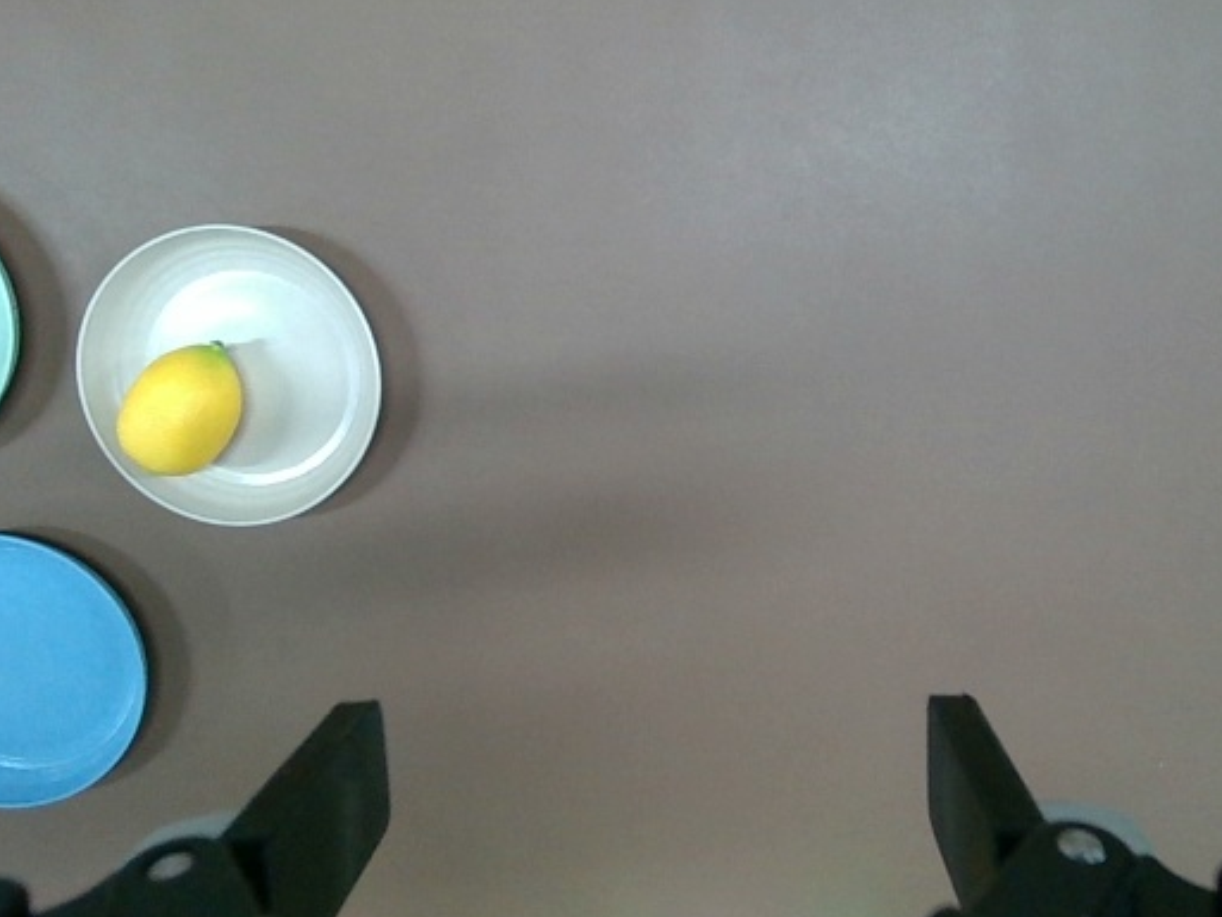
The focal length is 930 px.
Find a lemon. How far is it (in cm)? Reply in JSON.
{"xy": [182, 408], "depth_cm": 55.0}
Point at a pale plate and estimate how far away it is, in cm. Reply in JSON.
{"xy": [241, 287], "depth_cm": 60.5}
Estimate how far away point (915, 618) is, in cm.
64.1
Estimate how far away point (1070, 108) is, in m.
0.59
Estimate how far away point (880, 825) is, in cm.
66.4
